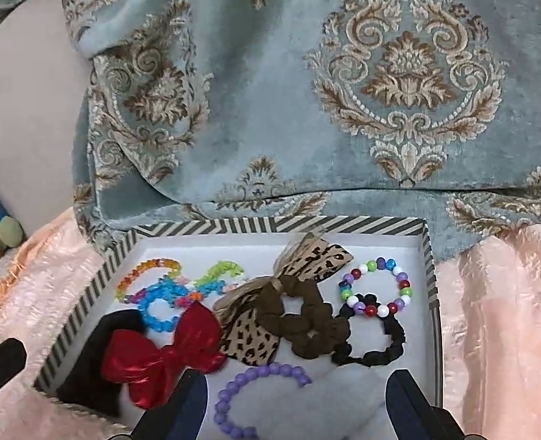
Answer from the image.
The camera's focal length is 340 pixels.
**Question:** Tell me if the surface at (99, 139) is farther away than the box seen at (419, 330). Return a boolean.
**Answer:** True

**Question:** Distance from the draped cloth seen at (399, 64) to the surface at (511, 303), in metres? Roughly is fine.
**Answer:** Estimated: 0.27 m.

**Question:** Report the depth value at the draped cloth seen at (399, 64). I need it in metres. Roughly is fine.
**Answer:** 0.33 m, roughly.

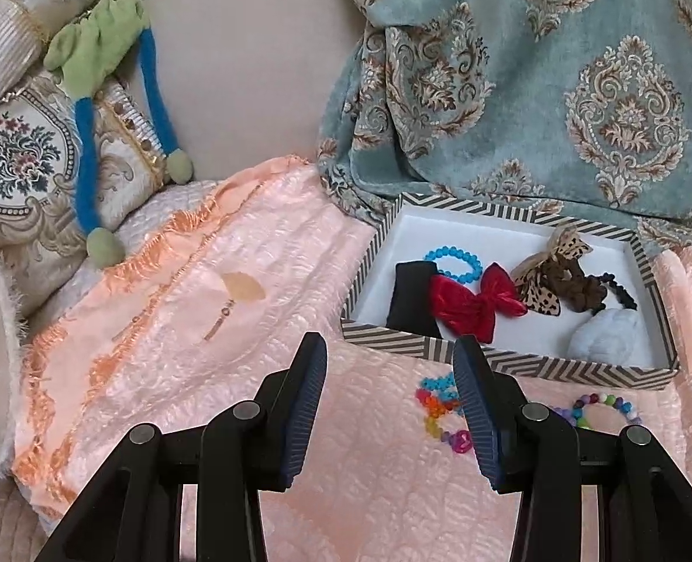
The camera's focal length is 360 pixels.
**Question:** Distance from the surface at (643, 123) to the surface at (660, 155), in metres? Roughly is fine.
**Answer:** Estimated: 0.06 m.

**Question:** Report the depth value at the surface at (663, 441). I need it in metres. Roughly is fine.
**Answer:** 0.20 m, roughly.

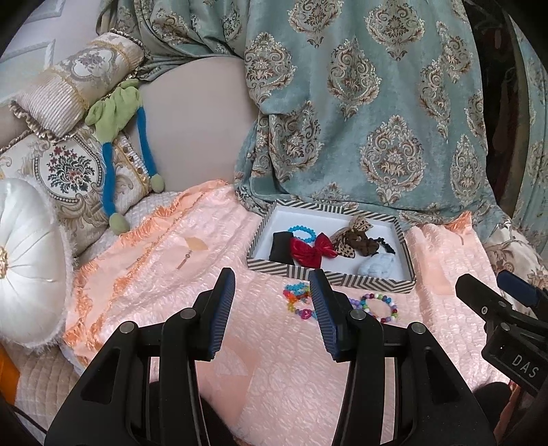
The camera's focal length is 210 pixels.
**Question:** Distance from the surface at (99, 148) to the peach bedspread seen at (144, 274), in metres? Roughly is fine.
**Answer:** Estimated: 0.53 m.

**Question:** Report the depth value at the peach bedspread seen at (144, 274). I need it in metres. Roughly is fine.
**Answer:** 0.38 m, roughly.

